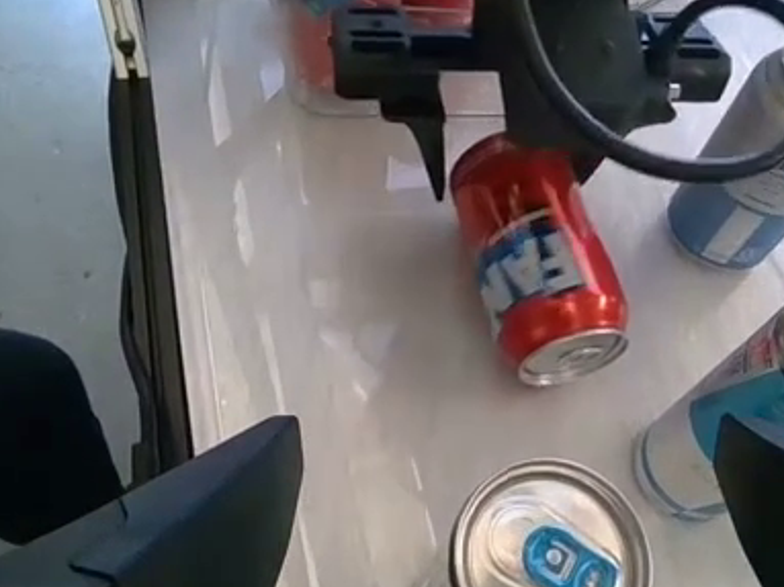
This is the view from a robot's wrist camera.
Reading the photo as a north-up map, which of the red-orange Fanta can at (539, 283) or the silver-topped can at (551, 559) would you reach first when walking in from its southern edge? the silver-topped can
To centre the silver-topped can at (551, 559), which direction would be productive to pan, left or right? right
If an editor dragged the two together until they overlapped, respecting occlusion by depth, which of the silver-topped can at (551, 559) or the red-orange Fanta can at (539, 283) would stay fully visible? the silver-topped can
